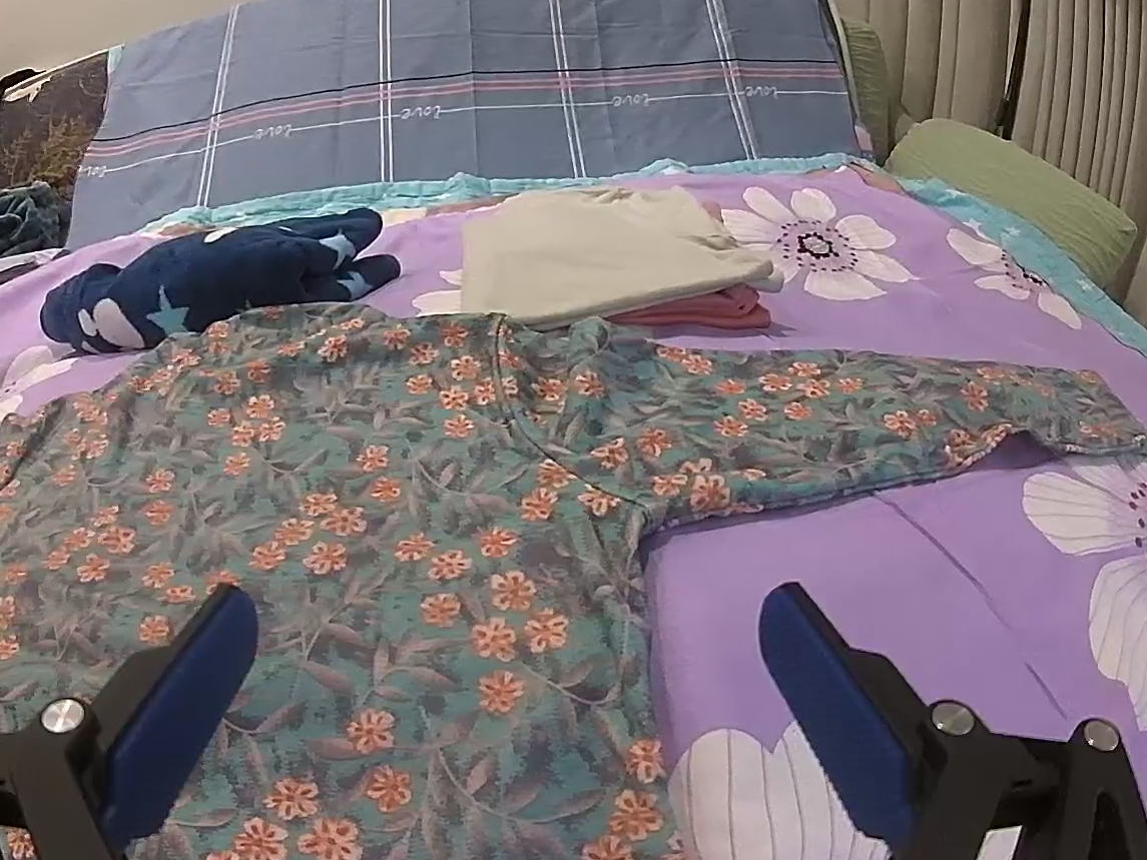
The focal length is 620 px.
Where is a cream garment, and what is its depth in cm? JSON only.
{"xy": [552, 257], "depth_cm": 44.8}
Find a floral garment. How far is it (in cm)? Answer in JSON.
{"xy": [418, 854], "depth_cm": 16.9}
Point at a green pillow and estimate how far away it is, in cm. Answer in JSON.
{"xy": [958, 153], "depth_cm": 83.7}
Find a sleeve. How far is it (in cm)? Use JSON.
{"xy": [685, 434], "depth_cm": 31.0}
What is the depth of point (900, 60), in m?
1.097
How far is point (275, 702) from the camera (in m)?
0.215
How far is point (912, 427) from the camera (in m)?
0.278
